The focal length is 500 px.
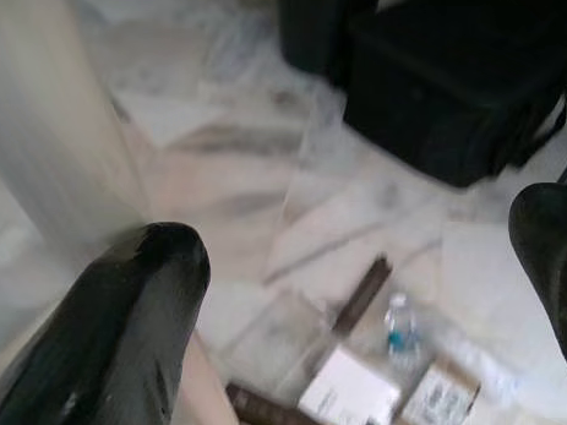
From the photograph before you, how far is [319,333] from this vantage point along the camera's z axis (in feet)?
2.64

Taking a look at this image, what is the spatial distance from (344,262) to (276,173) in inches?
10.00

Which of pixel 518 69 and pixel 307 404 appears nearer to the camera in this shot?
pixel 307 404

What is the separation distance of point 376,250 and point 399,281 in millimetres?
75

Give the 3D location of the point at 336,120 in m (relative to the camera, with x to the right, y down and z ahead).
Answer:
(0.124, -0.213, 1.137)

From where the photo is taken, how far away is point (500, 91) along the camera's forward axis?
2.768ft

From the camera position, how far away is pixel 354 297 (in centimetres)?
83.0

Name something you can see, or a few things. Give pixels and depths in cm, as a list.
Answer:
- plastic bottle [399,328]: 78.9 cm

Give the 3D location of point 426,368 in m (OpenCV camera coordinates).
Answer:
(0.225, 0.243, 0.746)

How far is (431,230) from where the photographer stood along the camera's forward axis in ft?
3.08

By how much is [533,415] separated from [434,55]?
64.1 centimetres

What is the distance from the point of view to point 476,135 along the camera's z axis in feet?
2.93

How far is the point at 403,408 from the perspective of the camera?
0.70 metres

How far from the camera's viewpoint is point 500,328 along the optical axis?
81.0cm

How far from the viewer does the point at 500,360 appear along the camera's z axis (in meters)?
0.77

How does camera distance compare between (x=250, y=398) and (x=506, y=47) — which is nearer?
(x=250, y=398)

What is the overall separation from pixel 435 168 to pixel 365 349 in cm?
41.5

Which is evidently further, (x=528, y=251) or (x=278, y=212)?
(x=278, y=212)
